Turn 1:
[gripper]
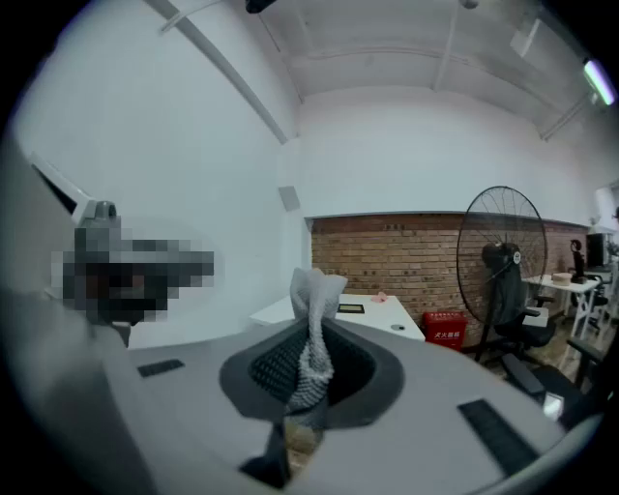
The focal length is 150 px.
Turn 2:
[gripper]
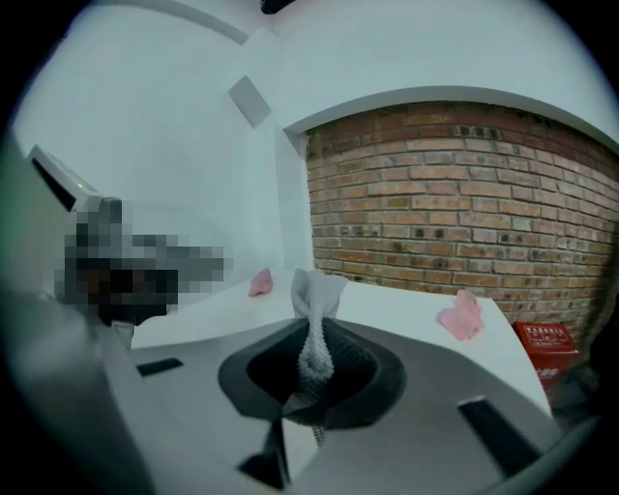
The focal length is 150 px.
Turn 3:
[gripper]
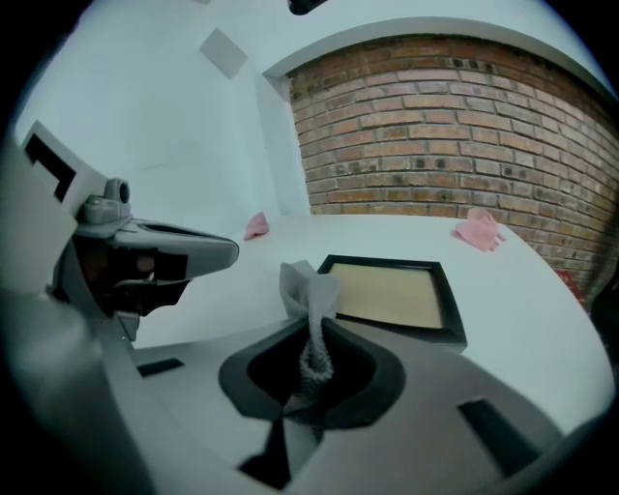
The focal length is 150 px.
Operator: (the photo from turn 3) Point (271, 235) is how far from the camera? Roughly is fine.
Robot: 0.39 meters
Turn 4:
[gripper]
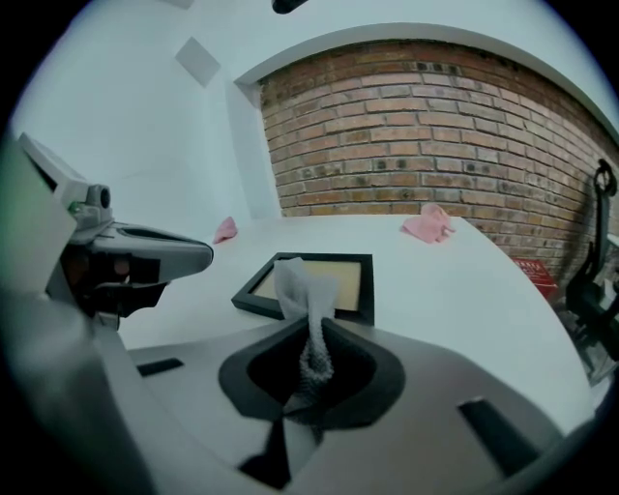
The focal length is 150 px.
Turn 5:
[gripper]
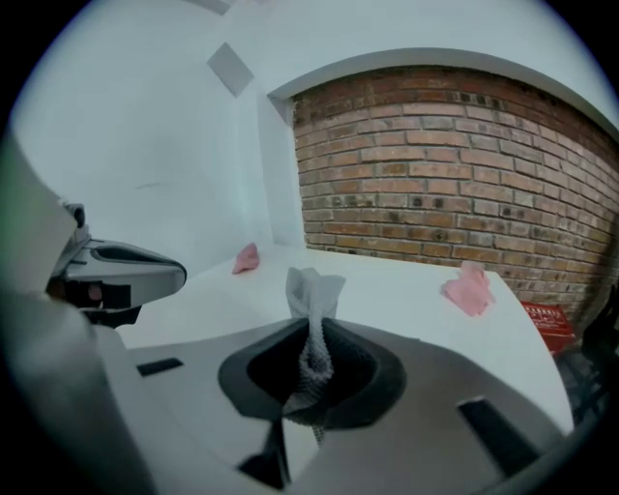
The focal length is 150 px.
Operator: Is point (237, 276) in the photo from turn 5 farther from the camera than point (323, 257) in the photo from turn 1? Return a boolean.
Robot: false
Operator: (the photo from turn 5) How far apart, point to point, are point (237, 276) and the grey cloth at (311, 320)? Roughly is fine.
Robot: 0.34 meters
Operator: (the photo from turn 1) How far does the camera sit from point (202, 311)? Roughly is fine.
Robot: 0.52 meters
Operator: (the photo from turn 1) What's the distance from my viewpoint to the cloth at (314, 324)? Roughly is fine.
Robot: 0.10 meters
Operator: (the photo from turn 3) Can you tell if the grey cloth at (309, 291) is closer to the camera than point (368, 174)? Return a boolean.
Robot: true
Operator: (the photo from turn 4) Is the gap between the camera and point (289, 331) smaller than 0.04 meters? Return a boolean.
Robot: false
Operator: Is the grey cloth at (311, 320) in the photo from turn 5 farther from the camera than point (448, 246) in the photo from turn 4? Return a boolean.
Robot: false
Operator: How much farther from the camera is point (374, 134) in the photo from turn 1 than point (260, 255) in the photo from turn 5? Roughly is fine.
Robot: 0.66 meters
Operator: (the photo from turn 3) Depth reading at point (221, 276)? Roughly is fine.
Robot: 0.23 meters
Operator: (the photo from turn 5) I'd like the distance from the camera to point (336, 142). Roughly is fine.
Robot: 0.52 meters
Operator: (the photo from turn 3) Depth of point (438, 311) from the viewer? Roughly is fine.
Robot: 0.10 meters
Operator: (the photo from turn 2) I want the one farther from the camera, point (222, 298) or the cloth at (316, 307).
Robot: point (222, 298)
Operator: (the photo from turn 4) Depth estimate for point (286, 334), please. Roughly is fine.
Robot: 0.08 meters
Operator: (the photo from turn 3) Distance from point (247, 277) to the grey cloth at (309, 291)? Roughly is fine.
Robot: 0.15 meters
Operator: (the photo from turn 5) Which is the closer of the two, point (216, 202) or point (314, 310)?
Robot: point (314, 310)
